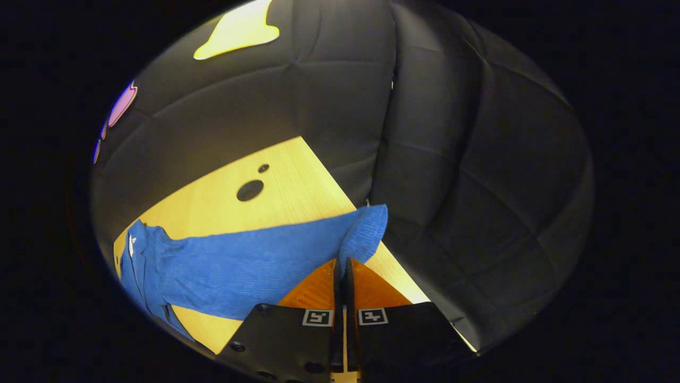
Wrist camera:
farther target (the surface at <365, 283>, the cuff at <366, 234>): cuff at <366, 234>
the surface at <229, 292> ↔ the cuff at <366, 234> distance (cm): 17
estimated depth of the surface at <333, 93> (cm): 33
